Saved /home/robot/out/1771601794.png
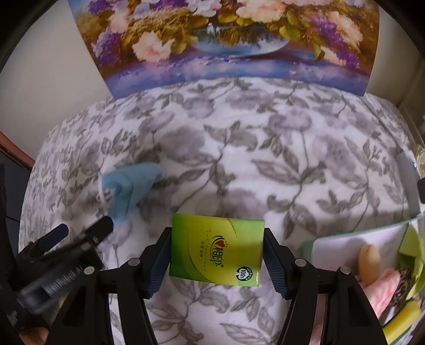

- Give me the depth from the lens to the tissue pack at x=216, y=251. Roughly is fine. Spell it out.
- Ten centimetres.
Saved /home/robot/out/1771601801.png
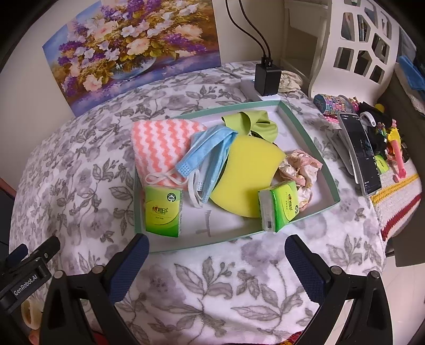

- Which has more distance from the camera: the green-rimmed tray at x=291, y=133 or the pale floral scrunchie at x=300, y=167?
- The green-rimmed tray.
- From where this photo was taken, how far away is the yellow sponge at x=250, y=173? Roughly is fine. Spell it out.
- Nineteen centimetres.
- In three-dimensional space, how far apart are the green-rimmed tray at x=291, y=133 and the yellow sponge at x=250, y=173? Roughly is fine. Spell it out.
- Sixteen centimetres.
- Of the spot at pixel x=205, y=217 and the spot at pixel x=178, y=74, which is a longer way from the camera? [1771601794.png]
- The spot at pixel x=178, y=74.
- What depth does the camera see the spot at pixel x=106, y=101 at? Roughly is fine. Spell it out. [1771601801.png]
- Forty-three centimetres.
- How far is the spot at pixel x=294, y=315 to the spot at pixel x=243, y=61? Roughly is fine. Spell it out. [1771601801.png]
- Sixty-nine centimetres.
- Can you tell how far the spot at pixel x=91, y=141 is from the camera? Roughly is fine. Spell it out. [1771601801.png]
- Thirty-four centimetres.
